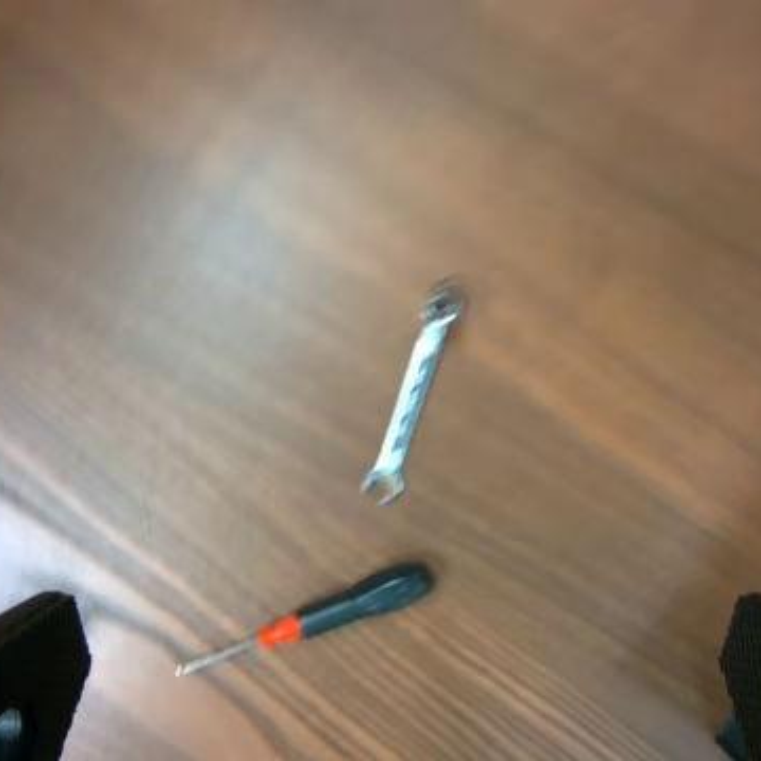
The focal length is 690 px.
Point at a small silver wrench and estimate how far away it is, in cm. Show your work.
Location: (444, 305)
Opposite edges: (380, 492), (453, 280)
Size in pixels = sqrt((453 - 380)**2 + (492 - 280)**2) = 224 px
Physical size ~ 12.7 cm
Depth = focal length * physical size / size in pixels = 690 * 12.7 / 224 = 39.1 cm
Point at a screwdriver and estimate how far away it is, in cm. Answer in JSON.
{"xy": [398, 584], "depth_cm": 36.6}
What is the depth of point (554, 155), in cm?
39.7
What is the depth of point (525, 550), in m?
0.388
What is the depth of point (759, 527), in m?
0.392
